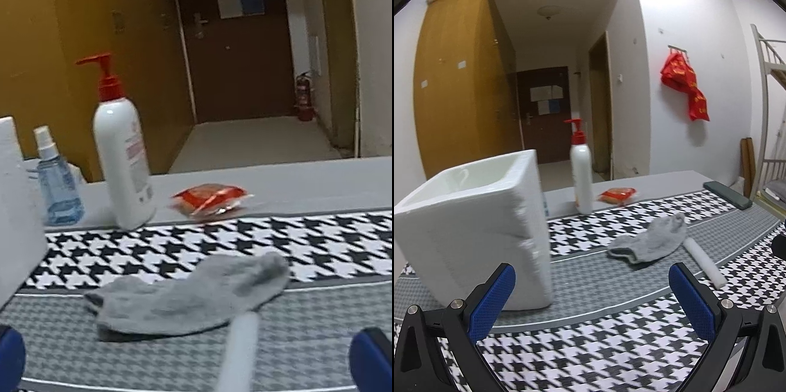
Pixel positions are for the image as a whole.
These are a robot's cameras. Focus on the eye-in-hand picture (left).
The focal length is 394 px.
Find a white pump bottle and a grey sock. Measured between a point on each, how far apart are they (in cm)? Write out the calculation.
White pump bottle: pixel (123, 171), depth ~ 42.4 cm
Grey sock: pixel (192, 295), depth ~ 30.8 cm
Gap in the image plane ~ 13.4 cm
Depth gap = 42.4 - 30.8 = 11.6 cm
Total distance = sqrt(gap in the image plane**2 + depth gap**2) = sqrt(13.4**2 + 11.6**2) = 17.7 cm
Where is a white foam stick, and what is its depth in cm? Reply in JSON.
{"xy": [235, 379], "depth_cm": 22.8}
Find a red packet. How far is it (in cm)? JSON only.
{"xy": [209, 197], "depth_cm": 44.9}
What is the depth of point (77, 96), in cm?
151.0
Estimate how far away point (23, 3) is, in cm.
129.4
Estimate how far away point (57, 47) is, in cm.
136.8
